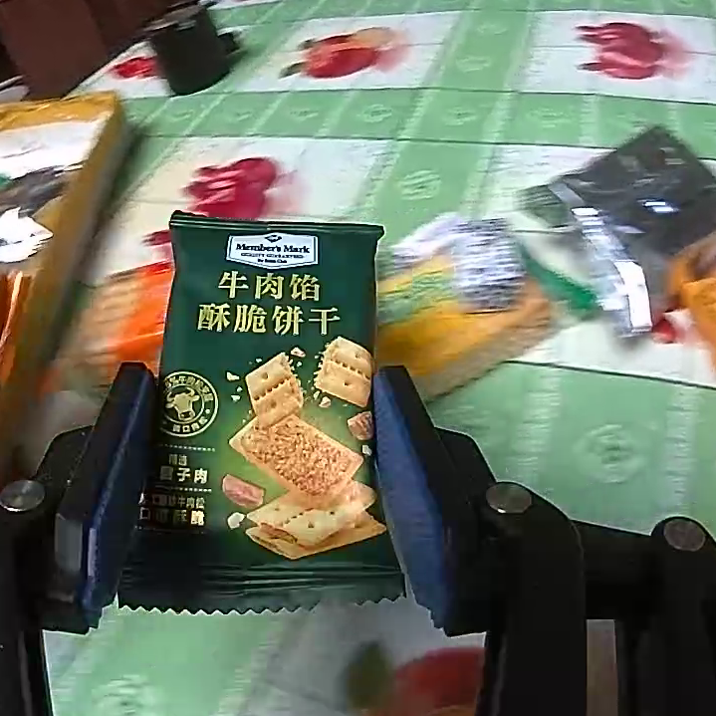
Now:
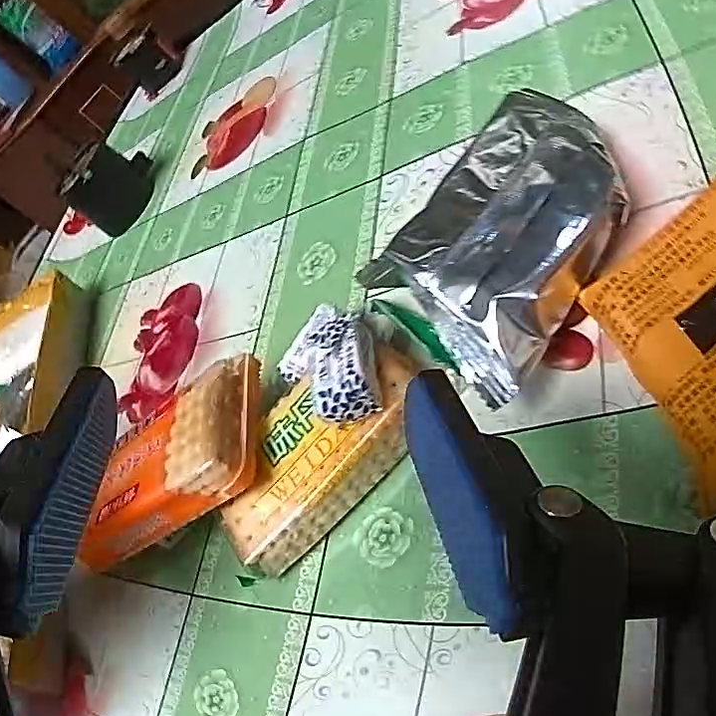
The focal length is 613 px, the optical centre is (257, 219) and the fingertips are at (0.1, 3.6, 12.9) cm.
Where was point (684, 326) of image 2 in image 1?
out of view
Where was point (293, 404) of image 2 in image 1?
[408, 282]
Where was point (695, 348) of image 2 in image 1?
out of view
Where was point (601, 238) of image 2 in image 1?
[711, 253]
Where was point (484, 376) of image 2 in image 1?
[615, 310]
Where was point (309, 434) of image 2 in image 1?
[425, 311]
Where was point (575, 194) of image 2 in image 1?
[706, 213]
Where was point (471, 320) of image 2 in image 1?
[616, 260]
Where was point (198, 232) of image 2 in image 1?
[284, 120]
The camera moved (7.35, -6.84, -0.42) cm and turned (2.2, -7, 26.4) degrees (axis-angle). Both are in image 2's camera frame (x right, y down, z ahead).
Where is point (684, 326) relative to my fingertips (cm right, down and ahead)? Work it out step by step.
Match in image 1: out of view, so can't triangulate
Estimated depth ≈ 12.7 cm
Right of the camera ≈ 10.9 cm
Down from the camera ≈ 2.7 cm
Offset = (right, down, depth) - fingertips = (10.9, 2.7, 12.7) - (0.1, 3.6, 12.9) = (10.8, -0.9, -0.2) cm
Would closing now pinch that exact spot? no
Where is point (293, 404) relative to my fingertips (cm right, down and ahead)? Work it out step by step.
Match in image 1: (408, 282)
Lens distortion: small
Without the rotation = (408, 282) rotated by (-2.2, 7, -26.4) degrees = (507, 214)
Disparity in x = 507 - 293 = 214 px
Pixels from centre = 507 - 257 = 250 px
Depth = (focal length × move right - pixels from centre × move ahead) / disparity = (613 × 7.35 - 250 × (-0.42)) / 214 = (4505.55 - (-105)) / 214 = 4610.55 / 214 = 21.5 cm
Right of the camera ≈ 1.3 cm
Down from the camera ≈ 6.8 cm
Offset = (right, down, depth) - fingertips = (1.3, 6.8, 21.5) - (0.1, 3.6, 12.9) = (1.2, 3.2, 8.6) cm
Would closing now pinch that exact spot? no
